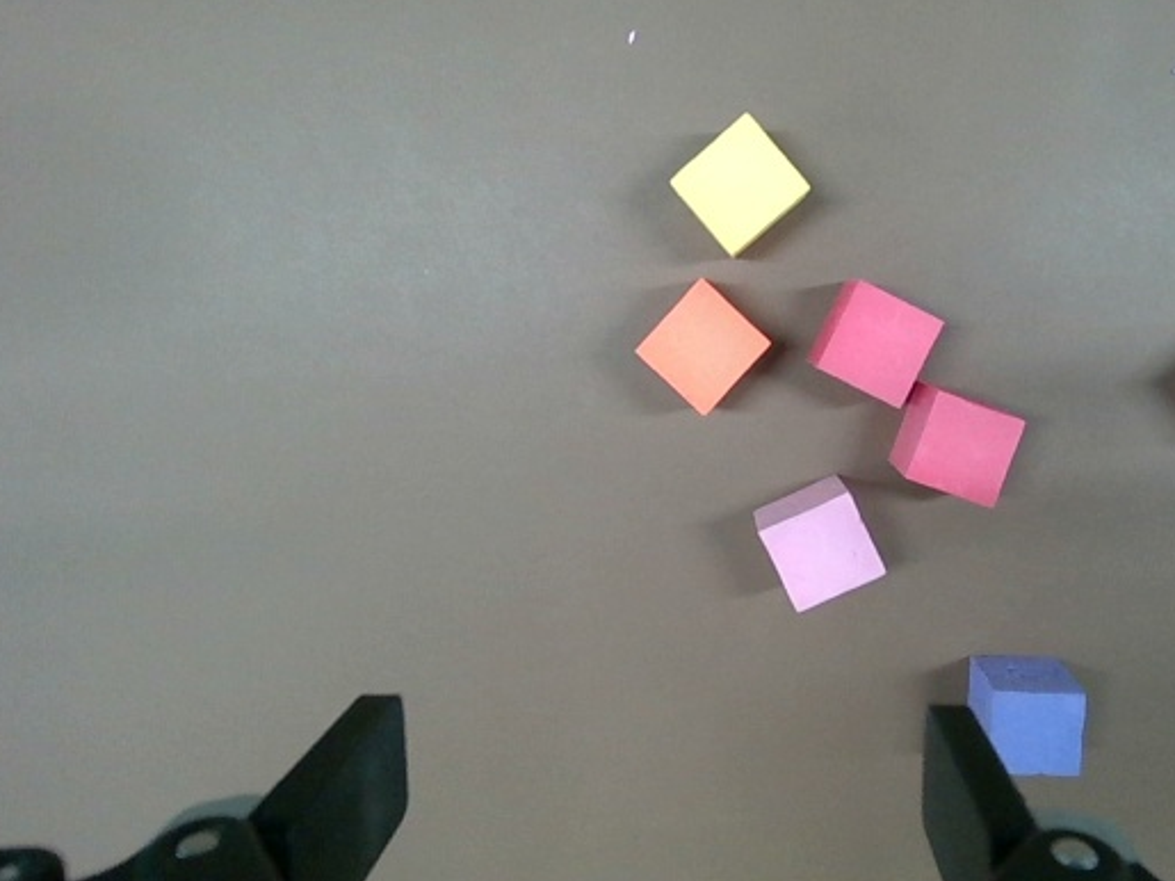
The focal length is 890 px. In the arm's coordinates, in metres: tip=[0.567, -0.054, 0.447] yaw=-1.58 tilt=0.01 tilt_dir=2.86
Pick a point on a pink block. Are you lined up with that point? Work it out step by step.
Pink block: pixel (874, 343)
Going straight down, the gripper lands at: (708, 444)
Gap right in the image ~ 0.105 m
Gap up in the image ~ 0.069 m
Image right, in the arm's axes = (cos(yaw), sin(yaw)) = (cos(-1.58), sin(-1.58)) = (-0.009, -1.000)
Image up, in the arm's axes = (-sin(yaw), cos(yaw)) = (1.000, -0.009)
Move = gap right * image right + gap up * image up = 0.105 * (-0.009, -1.000) + 0.069 * (1.000, -0.009) = (0.068, -0.106) m
New position = tip + move = (0.567, -0.054) + (0.068, -0.106) = (0.635, -0.160) m
Distance to move = sqrt(0.068**2 + (-0.106)**2) = 0.126 m
Lined up (within 0.02 m)? 0.126 >= 0.02, so no
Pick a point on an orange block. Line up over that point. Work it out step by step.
Orange block: pixel (706, 343)
Going straight down, the gripper lands at: (708, 444)
Gap right in the image ~ 0.000 m
Gap up in the image ~ 0.070 m
Image right, in the arm's axes = (cos(yaw), sin(yaw)) = (cos(-1.58), sin(-1.58)) = (-0.009, -1.000)
Image up, in the arm's axes = (-sin(yaw), cos(yaw)) = (1.000, -0.009)
Move = gap right * image right + gap up * image up = 0.000 * (-0.009, -1.000) + 0.070 * (1.000, -0.009) = (0.070, -0.001) m
New position = tip + move = (0.567, -0.054) + (0.070, -0.001) = (0.637, -0.055) m
Distance to move = sqrt(0.070**2 + (-0.001)**2) = 0.070 m
Lined up before moving (within 0.02 m)? 0.070 >= 0.02, so no
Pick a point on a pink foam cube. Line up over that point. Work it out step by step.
Pink foam cube: pixel (954, 446)
Going straight down, the gripper lands at: (708, 444)
Gap right in the image ~ 0.156 m
Gap up in the image ~ 0.003 m
Image right, in the arm's axes = (cos(yaw), sin(yaw)) = (cos(-1.58), sin(-1.58)) = (-0.009, -1.000)
Image up, in the arm's axes = (-sin(yaw), cos(yaw)) = (1.000, -0.009)
Move = gap right * image right + gap up * image up = 0.156 * (-0.009, -1.000) + 0.003 * (1.000, -0.009) = (0.002, -0.156) m
New position = tip + move = (0.567, -0.054) + (0.002, -0.156) = (0.569, -0.210) m
Distance to move = sqrt(0.002**2 + (-0.156)**2) = 0.156 m
Lined up before moving (within 0.02 m)? 0.156 >= 0.02, so no
